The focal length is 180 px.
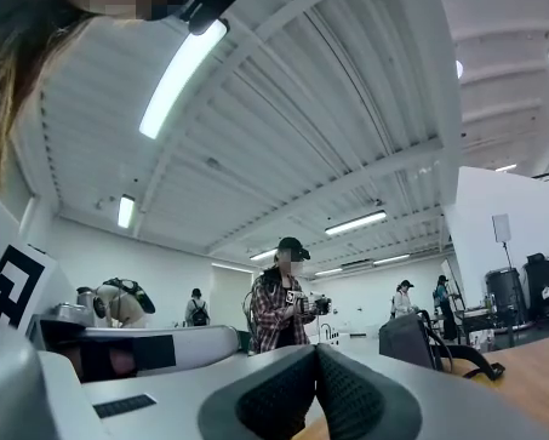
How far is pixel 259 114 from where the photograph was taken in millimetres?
1866

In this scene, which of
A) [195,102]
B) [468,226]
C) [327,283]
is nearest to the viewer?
[195,102]

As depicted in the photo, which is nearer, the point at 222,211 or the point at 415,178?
the point at 415,178

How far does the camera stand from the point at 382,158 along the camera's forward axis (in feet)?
7.019

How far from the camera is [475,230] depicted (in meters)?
1.848

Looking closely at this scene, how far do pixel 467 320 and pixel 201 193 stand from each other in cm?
386.4

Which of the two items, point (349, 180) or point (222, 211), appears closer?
point (349, 180)

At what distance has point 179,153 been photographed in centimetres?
230.5

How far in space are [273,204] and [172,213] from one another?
1.996 m

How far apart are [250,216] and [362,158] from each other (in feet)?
7.340

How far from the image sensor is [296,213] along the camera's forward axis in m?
3.136

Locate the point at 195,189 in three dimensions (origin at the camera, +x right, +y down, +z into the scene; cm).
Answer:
(-125.8, -49.8, 293.9)

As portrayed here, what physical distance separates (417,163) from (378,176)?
539 mm

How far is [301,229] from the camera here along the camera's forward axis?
3935mm

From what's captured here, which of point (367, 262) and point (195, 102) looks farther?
point (367, 262)

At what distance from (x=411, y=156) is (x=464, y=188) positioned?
168.2 cm

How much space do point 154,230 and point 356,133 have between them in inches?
177.97

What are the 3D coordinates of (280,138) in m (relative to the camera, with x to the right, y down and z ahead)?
(0.047, -0.946, 2.104)

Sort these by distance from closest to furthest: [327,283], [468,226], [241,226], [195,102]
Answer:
[195,102]
[468,226]
[241,226]
[327,283]

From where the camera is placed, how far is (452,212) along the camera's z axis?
2.228 metres

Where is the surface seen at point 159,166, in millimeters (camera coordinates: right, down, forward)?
(-1480, -706, 2255)

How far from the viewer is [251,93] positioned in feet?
5.502

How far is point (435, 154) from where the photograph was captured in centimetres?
167.0
